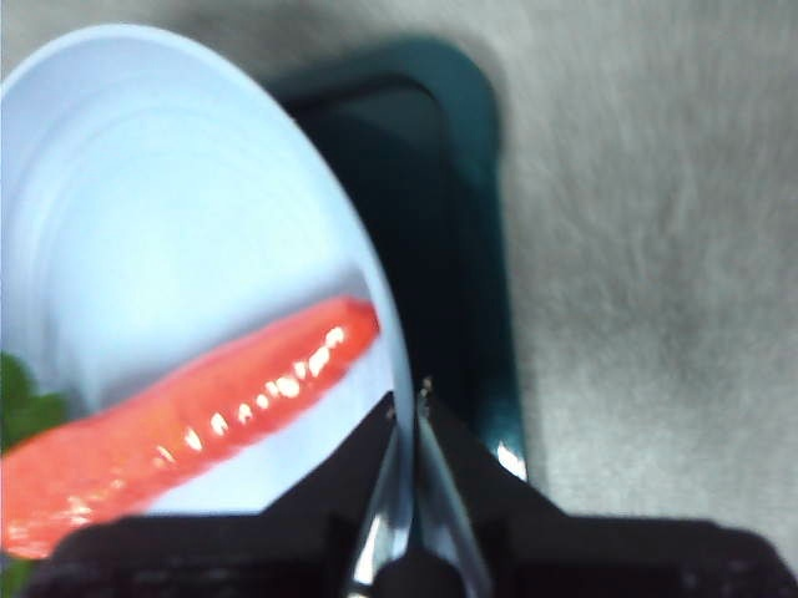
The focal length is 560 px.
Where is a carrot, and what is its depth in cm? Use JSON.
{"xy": [92, 470], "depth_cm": 16.0}
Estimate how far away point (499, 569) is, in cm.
6.5
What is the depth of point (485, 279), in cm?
14.4
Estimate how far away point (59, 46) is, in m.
0.153
